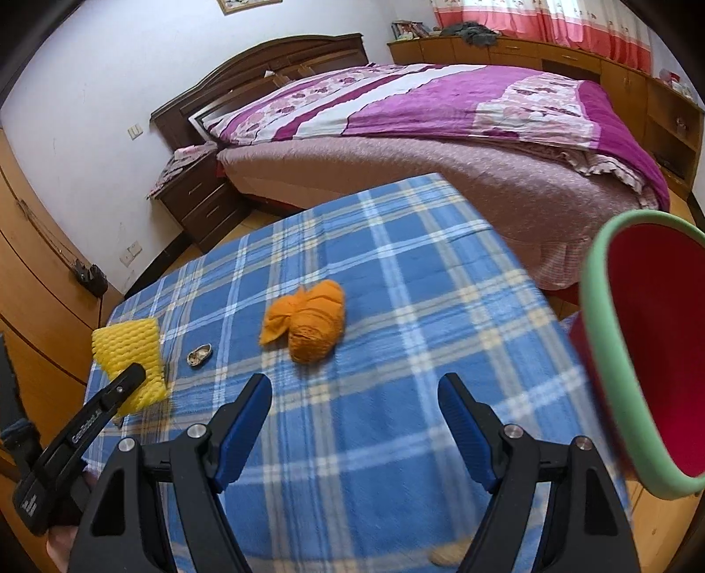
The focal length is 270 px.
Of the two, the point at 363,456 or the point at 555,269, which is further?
the point at 555,269

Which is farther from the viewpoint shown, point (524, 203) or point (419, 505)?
point (524, 203)

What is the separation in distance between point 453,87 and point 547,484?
1.245m

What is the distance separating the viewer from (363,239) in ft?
0.797

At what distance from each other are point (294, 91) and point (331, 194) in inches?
48.70

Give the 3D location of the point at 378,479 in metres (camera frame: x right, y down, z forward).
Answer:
(0.013, 0.093, 0.124)

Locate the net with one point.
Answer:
[129, 353]

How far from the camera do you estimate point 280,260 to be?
0.852ft

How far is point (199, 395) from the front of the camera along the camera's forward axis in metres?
0.190

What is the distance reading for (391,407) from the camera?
14.8cm

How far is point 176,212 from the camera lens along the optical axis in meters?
1.245

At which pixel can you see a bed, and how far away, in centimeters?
(440, 132), 53.2 centimeters

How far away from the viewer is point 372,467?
0.129 m

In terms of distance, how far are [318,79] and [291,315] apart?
2.169 m

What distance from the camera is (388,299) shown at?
0.637 feet

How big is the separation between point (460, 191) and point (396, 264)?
17.24 inches

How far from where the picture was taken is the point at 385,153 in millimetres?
621

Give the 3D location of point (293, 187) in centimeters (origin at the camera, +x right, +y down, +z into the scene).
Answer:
(-24.7, -48.8, 101.3)

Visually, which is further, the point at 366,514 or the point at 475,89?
the point at 475,89
